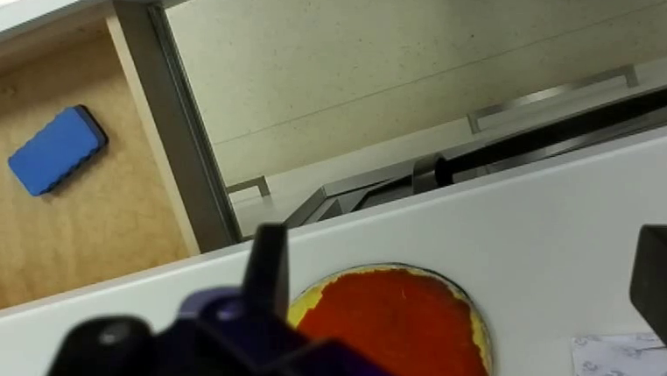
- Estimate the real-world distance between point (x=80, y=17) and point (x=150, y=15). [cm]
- Roughly 9.7 centimetres
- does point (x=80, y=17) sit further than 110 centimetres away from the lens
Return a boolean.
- False
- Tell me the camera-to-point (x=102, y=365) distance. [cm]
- Roughly 10.0 centimetres
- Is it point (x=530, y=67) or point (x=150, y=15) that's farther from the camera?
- Point (x=530, y=67)
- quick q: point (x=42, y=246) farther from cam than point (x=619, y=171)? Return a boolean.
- True
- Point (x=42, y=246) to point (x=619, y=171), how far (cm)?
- Roughly 62.5 centimetres
